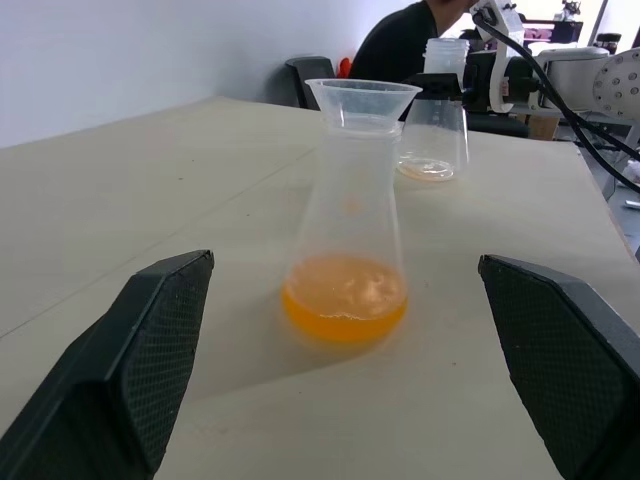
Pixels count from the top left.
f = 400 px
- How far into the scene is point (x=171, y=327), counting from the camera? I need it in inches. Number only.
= 2.9
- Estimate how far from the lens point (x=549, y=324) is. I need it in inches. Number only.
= 2.9
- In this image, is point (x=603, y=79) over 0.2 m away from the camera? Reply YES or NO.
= YES
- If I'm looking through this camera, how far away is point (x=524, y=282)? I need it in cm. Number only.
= 8.0
